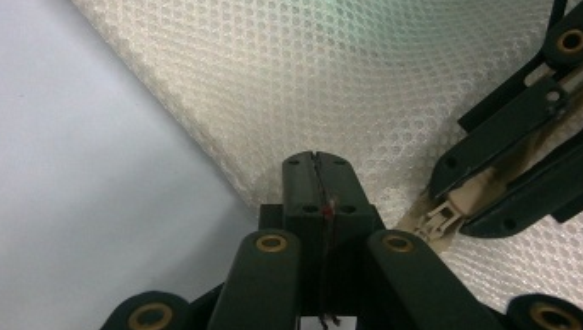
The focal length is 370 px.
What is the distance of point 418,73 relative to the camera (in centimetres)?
13.7

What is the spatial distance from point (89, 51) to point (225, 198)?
0.07 meters

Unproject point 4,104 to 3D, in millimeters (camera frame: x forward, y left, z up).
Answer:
(114, 91, 19)

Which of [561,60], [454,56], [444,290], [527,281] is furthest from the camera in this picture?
[454,56]

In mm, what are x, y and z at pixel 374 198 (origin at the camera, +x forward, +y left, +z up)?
(105, -23, -9)

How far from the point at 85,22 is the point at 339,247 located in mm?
120

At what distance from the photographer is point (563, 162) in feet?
0.31

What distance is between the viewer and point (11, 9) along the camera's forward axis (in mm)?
128

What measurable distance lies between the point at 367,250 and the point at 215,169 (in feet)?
0.20

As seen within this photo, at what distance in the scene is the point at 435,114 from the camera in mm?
126

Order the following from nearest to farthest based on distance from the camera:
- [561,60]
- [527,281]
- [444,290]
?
[444,290]
[561,60]
[527,281]

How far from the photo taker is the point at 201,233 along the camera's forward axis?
108 millimetres

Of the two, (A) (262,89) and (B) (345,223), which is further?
(A) (262,89)

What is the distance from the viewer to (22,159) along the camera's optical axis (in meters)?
0.11

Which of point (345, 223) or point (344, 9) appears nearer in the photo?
point (345, 223)

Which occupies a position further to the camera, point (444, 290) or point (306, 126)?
point (306, 126)

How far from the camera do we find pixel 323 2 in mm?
139

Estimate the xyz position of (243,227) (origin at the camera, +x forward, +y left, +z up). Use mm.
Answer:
(110, 14, -19)

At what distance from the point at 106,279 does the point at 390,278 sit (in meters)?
0.08

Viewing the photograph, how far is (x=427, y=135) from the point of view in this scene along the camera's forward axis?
12.3 cm

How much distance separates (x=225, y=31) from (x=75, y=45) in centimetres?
5.2

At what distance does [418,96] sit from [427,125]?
0.01 m

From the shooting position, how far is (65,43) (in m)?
0.12
